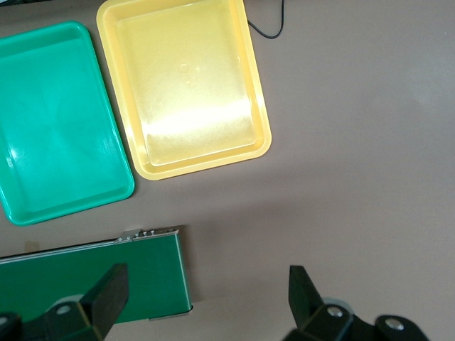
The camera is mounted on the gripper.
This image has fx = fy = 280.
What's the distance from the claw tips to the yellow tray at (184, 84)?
It's 17.2 in.

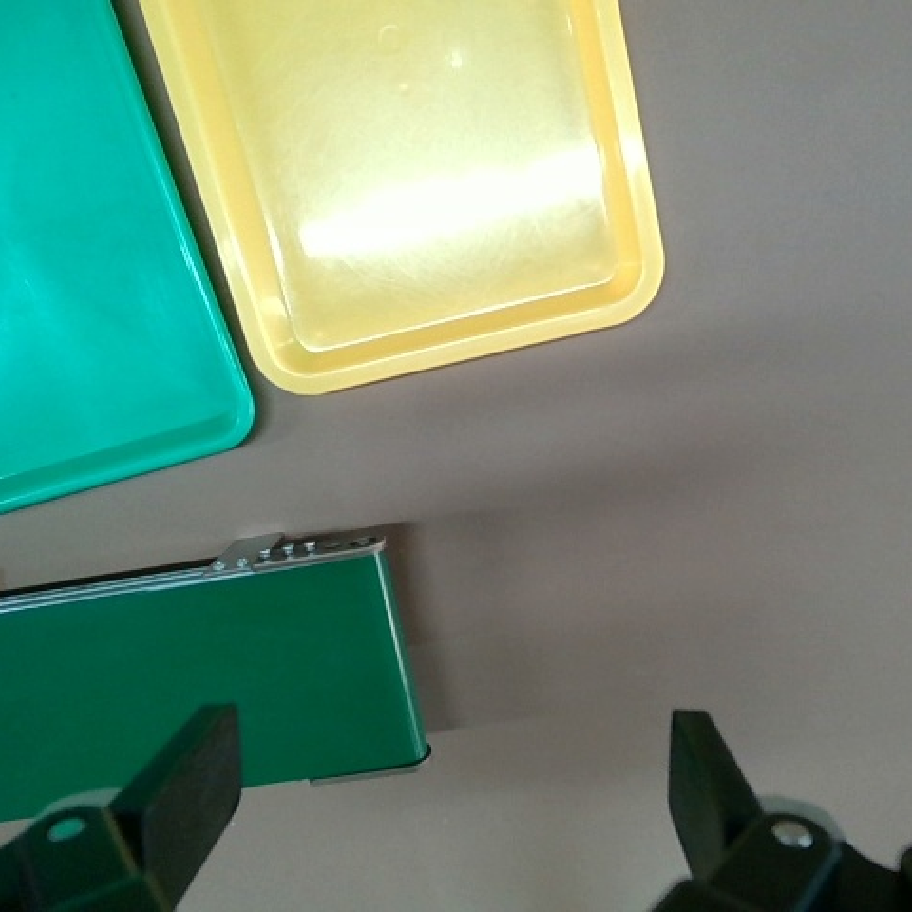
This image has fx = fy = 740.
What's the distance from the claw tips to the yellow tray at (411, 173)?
It's 15.2 in.

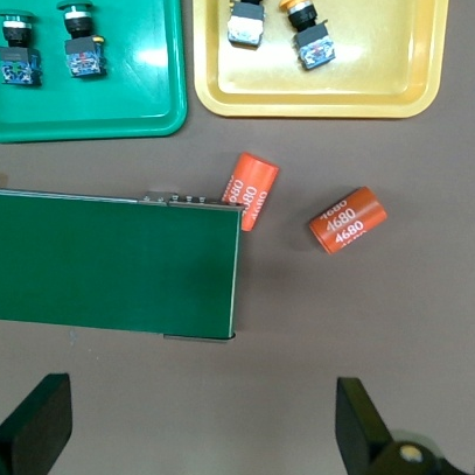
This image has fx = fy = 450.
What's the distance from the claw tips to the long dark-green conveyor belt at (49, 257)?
It's 15.2 in.

